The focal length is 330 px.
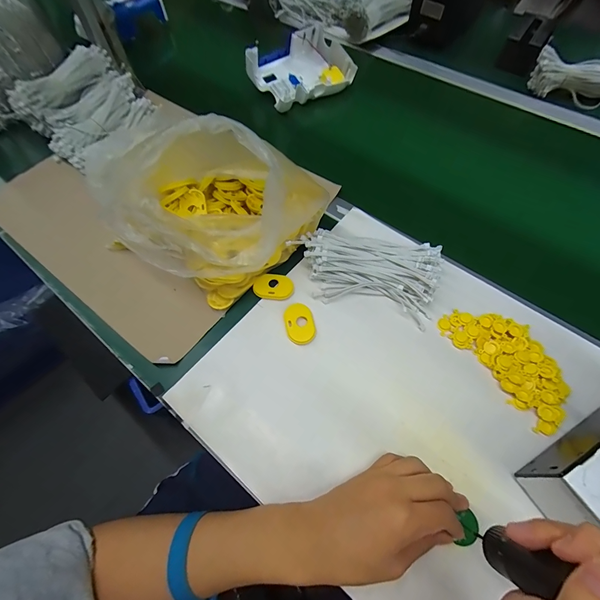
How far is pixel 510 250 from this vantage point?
0.862m

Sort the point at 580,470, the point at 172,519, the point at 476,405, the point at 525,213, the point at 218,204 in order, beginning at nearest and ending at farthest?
the point at 580,470
the point at 172,519
the point at 476,405
the point at 218,204
the point at 525,213

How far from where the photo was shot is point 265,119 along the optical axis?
2.258 feet

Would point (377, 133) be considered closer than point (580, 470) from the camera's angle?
No

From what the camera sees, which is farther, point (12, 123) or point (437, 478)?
point (12, 123)

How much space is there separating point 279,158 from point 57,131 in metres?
0.488

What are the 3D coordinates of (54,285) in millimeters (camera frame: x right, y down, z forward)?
(-345, -21, 460)

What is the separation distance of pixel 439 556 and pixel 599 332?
784 millimetres

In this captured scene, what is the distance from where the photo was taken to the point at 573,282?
80.8 centimetres

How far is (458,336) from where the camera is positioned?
0.403 m

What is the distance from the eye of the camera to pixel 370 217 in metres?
0.512

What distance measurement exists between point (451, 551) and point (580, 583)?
0.545 feet

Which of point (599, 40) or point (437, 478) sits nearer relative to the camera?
point (437, 478)

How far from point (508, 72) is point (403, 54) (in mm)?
228

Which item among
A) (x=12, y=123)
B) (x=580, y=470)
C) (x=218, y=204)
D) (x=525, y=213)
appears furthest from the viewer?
(x=525, y=213)

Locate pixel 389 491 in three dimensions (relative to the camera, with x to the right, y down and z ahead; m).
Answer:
(0.077, 0.165, 0.281)

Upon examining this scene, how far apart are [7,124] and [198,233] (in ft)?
1.890

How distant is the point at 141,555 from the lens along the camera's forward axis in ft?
1.024

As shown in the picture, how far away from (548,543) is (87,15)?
0.936 m

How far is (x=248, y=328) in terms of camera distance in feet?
1.379

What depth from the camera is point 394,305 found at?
0.428 metres

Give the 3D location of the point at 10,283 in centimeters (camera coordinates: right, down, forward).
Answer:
(-102.9, -5.7, 115.7)

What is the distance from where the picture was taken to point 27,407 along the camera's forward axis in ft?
3.537
